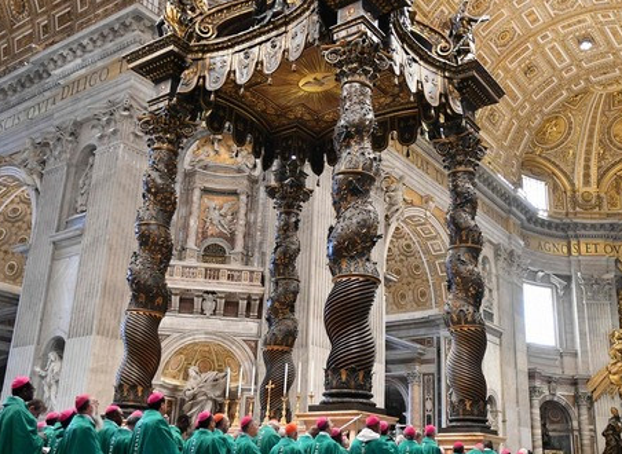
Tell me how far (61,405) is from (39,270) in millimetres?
2920

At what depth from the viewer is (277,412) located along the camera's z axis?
7.45 m

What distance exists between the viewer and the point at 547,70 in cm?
2070

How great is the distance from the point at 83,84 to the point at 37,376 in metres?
5.79

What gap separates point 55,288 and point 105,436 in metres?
9.06

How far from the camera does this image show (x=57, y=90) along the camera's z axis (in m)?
14.6

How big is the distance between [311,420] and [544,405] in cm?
1784

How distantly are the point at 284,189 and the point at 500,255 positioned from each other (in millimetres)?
13011

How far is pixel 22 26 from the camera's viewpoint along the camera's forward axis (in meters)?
16.2

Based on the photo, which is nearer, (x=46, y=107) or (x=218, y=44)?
(x=218, y=44)

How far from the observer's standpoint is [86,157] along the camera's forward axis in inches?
532

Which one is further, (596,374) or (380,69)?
(596,374)

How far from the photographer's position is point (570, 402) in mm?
21462

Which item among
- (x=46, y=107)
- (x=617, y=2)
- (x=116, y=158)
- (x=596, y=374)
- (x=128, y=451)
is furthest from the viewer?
(x=596, y=374)

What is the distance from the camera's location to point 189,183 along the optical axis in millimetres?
13759

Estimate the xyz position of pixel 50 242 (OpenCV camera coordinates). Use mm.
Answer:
(-4920, 298, 13081)

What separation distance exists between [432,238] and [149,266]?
39.3ft

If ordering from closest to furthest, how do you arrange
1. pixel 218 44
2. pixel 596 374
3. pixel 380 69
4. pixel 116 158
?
pixel 380 69
pixel 218 44
pixel 116 158
pixel 596 374

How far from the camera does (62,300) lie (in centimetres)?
1244

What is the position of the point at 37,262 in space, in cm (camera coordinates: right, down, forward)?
(-519, 67, 1317)

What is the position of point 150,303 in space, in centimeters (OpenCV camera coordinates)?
(-147, 70, 637)

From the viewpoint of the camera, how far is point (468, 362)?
21.9 feet

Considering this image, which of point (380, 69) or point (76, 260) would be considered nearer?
point (380, 69)
